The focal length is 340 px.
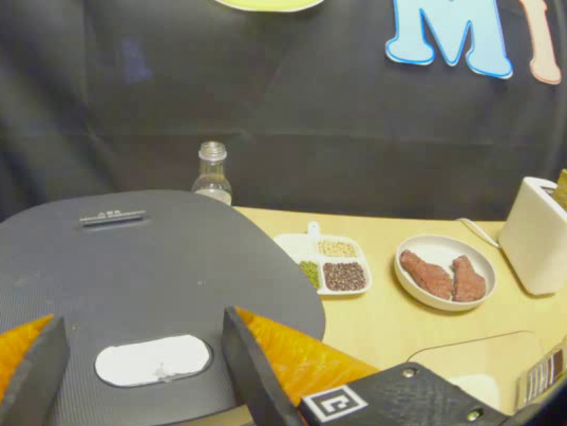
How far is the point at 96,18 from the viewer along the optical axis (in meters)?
0.493

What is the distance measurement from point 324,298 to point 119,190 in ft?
1.780

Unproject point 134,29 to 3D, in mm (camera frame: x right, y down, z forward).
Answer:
(-266, -414, 524)

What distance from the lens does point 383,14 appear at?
582 millimetres

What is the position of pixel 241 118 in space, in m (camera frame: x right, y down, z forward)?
(-0.081, -0.217, 0.664)

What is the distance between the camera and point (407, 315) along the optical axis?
462 mm

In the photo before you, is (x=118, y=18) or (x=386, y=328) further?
(x=118, y=18)

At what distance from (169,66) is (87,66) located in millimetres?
181

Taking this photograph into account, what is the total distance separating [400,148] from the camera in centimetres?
72.8

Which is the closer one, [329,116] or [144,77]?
[144,77]

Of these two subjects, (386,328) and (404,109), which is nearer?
(386,328)

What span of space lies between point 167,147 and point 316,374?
0.664 metres

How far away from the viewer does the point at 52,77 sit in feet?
1.764

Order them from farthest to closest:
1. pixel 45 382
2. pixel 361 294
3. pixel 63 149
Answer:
pixel 63 149, pixel 361 294, pixel 45 382

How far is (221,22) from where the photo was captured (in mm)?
551

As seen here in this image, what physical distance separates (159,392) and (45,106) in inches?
29.03

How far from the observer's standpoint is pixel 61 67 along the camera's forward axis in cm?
53.1

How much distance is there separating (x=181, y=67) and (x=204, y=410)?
649 millimetres

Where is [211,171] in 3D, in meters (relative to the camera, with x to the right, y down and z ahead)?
(-0.106, -0.069, 0.487)

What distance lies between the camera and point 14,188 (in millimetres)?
669

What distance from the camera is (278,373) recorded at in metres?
0.112

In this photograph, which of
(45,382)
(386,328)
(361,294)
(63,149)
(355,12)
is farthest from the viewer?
(63,149)

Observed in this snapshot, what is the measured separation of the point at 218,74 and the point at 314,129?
0.775ft
